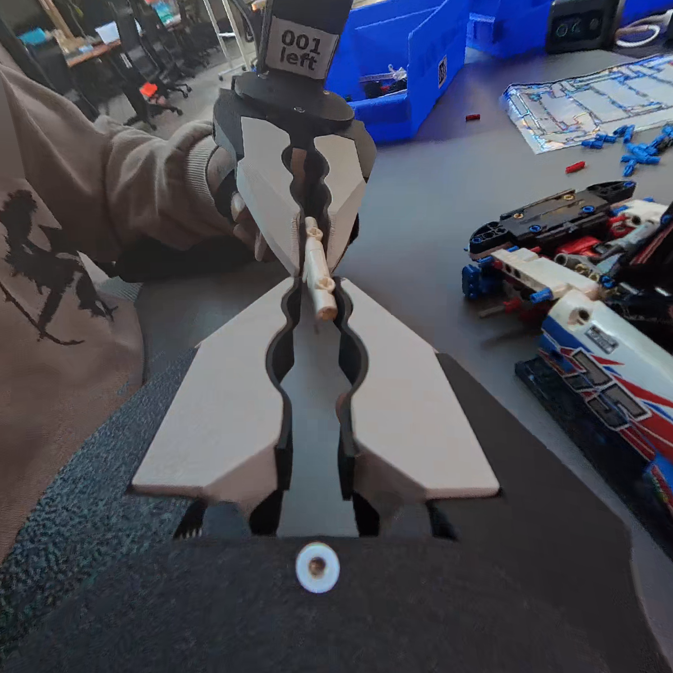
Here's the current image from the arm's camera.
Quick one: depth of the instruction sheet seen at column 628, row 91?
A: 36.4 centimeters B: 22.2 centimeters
A: 36.4 centimeters
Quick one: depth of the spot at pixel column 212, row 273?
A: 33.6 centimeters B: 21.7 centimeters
A: 33.6 centimeters
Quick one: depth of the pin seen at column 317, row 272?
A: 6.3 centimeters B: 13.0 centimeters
B: 13.0 centimeters
